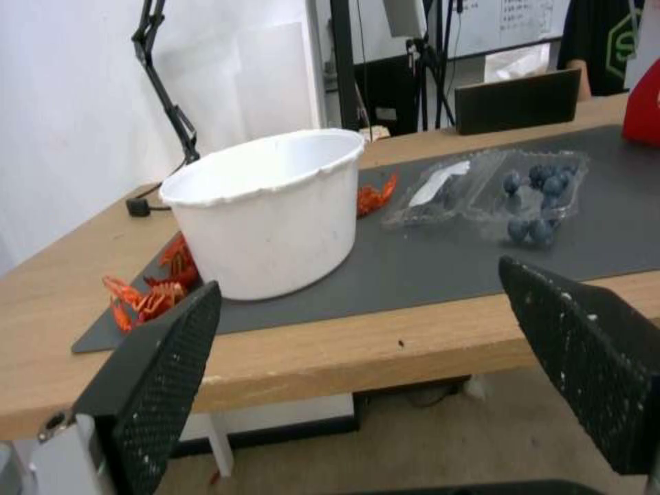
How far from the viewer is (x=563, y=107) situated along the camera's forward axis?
685 mm

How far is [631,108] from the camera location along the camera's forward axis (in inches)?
20.27

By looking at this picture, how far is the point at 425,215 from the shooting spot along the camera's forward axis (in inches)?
15.50

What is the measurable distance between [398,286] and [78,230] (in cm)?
65.8

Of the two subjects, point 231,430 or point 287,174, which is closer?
point 287,174

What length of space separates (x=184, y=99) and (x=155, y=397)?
0.873 metres

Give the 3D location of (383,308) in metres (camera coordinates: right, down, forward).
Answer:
(0.048, 0.038, 0.297)

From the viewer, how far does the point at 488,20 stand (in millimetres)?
2387

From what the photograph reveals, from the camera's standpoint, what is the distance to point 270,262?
1.040 feet

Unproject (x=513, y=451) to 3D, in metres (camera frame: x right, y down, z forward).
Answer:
(0.560, 0.457, 1.012)

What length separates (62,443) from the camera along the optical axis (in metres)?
0.058

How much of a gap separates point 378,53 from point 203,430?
93.79 inches

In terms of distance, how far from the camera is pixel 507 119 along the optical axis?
2.347 feet

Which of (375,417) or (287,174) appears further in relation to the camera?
(375,417)

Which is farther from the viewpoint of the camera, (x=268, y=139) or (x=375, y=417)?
(x=375, y=417)

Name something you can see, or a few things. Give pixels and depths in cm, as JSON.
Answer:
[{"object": "large white bowl", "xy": [269, 207], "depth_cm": 29.2}, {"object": "takeout container", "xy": [537, 196], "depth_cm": 42.5}]

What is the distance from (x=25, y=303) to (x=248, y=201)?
373 millimetres

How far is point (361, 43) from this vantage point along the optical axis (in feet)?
8.458
